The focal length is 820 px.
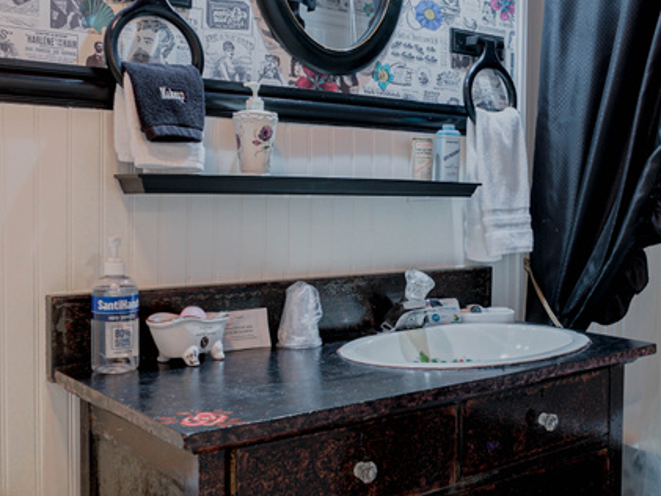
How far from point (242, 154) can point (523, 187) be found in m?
0.78

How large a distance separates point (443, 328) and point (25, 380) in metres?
0.85

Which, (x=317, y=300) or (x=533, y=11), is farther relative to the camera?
(x=533, y=11)

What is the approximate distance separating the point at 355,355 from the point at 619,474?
64 cm

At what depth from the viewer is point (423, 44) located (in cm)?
208

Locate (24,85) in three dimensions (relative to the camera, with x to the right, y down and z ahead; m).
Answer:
(-0.53, -0.29, 1.57)

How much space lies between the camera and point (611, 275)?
6.56ft

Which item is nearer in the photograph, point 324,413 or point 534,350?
point 324,413

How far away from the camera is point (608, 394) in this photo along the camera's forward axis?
1.71 meters

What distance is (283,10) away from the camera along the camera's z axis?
1822mm

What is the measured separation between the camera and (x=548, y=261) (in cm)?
219

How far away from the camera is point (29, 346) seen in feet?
5.33

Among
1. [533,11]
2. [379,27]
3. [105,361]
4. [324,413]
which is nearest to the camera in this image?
[324,413]

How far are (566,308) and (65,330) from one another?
4.01ft

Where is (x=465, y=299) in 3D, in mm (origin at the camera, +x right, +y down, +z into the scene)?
(360, 135, 2141)

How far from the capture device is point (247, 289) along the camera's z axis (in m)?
1.80

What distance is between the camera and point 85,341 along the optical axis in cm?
164

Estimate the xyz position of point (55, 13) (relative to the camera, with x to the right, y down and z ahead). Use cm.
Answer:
(-49, -43, 162)

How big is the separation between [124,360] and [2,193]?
363 millimetres

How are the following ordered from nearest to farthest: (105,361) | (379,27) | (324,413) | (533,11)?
(324,413) → (105,361) → (379,27) → (533,11)

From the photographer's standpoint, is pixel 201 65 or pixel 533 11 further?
pixel 533 11

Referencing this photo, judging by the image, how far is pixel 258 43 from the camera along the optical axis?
1823mm

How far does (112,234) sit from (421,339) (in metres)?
0.70
